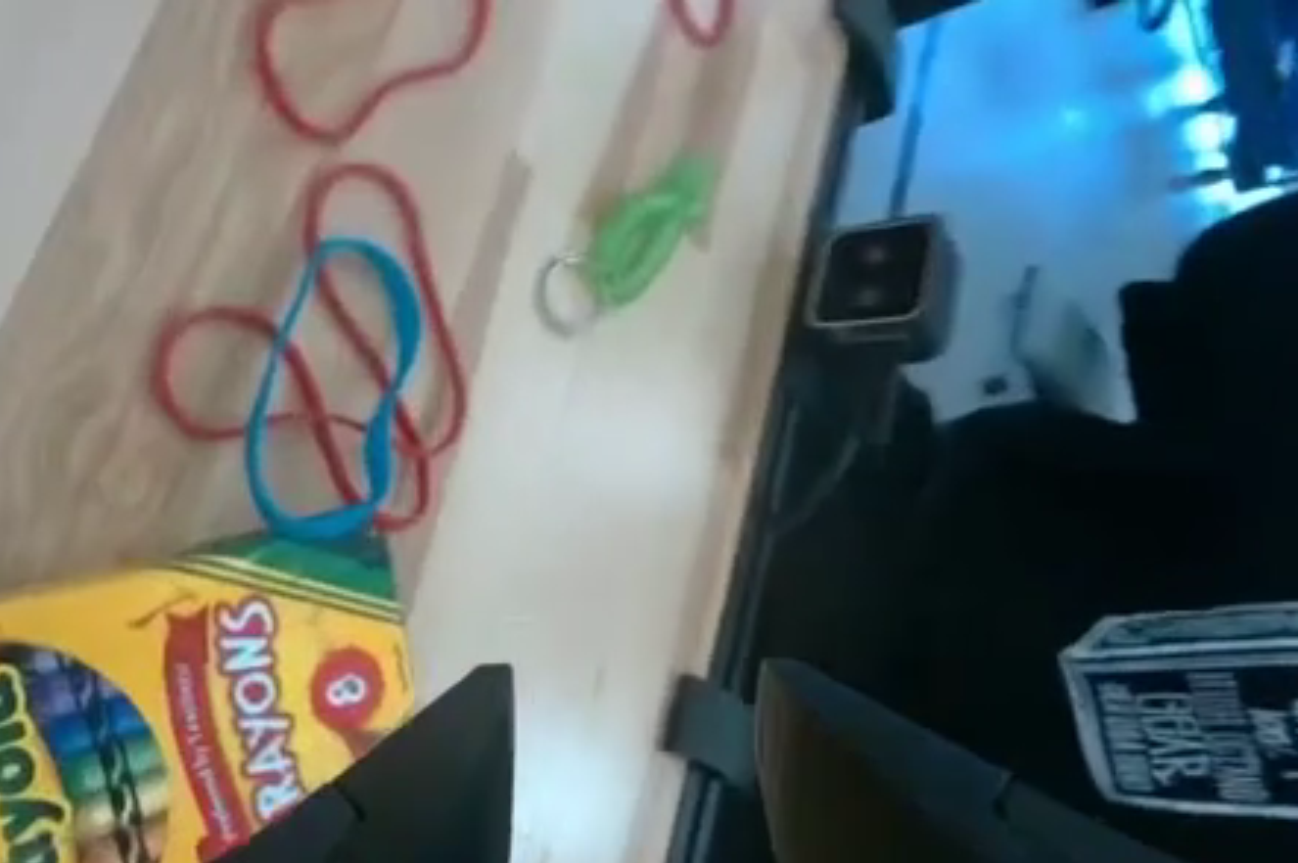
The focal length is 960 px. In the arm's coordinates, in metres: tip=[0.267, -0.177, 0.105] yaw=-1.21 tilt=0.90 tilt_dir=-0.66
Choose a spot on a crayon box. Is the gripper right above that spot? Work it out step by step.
Crayon box: at (118, 732)
Where the gripper would land: (210, 666)
Offset right in the image ≈ -0.016 m
Offset up in the image ≈ -0.011 m
Image right, in the arm's axes = (cos(yaw), sin(yaw)) = (cos(-1.21), sin(-1.21)) = (0.353, -0.936)
Image up, in the arm's axes = (-sin(yaw), cos(yaw)) = (0.936, 0.353)
Move = offset right * image right + offset up * image up = -0.016 * (0.353, -0.936) + (-0.011) * (0.936, 0.353) = (-0.016, 0.011) m
Goal = tip + move = (0.267, -0.177) + (-0.016, 0.011) = (0.251, -0.166) m
Length of the move = sqrt((-0.016)^2 + 0.011^2) = 0.019 m
Lined up (within 0.02 m)? 0.019 < 0.02, so yes
